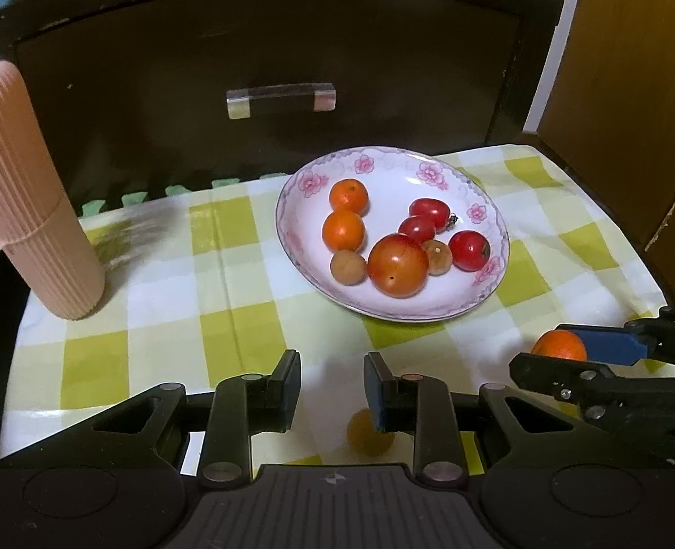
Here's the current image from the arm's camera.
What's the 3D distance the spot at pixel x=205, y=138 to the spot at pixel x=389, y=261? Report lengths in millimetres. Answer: 201 mm
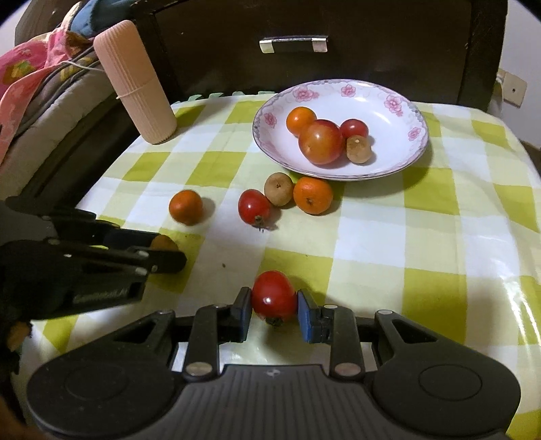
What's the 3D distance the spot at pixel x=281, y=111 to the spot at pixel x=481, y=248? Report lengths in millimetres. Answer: 261 mm
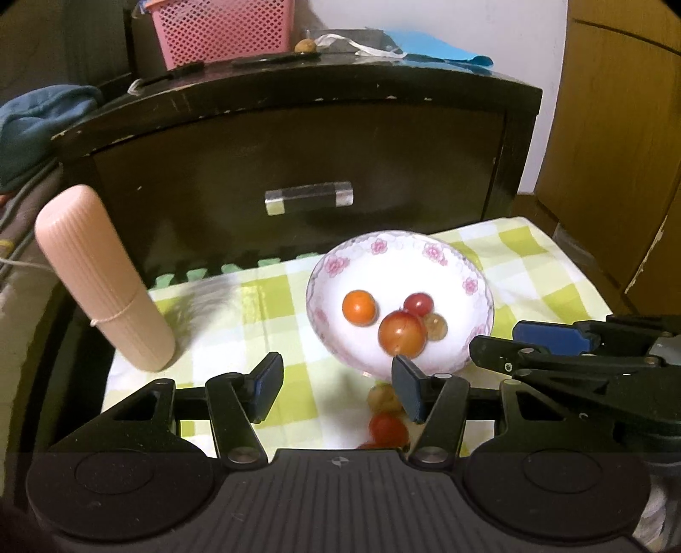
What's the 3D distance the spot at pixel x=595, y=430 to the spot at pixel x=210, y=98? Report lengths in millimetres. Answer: 332 mm
